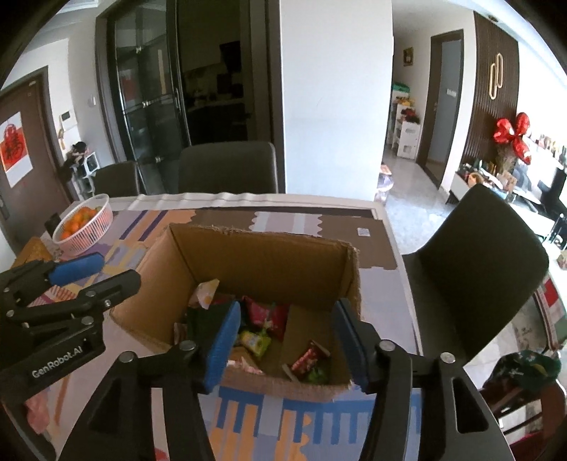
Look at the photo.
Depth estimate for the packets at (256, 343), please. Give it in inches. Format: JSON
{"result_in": 10.6}

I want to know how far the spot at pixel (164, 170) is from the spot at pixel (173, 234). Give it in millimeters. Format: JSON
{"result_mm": 1729}

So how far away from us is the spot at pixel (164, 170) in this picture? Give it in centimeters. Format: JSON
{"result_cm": 159.7}

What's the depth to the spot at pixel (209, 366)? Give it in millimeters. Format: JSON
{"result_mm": 64}

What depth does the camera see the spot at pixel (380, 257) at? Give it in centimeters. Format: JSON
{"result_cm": 41.0}

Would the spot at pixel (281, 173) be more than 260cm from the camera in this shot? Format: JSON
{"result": false}

